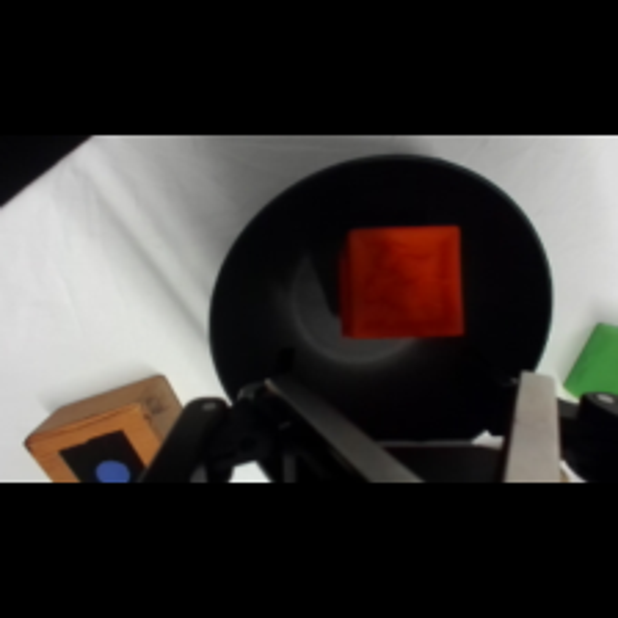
Q: Checking: how far is the small wooden block from my camera right now? [inches] Format: JSON
A: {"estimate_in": 8.5}
Q: Find a red cube. Give the pixel, then the depth in inches. Format: JSON
A: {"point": [401, 282], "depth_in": 6.0}
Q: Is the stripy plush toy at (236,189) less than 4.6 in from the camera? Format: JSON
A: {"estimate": null}
Q: Estimate how far from the lens the point at (150,205) is. [inches] Format: JSON
A: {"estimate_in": 8.1}
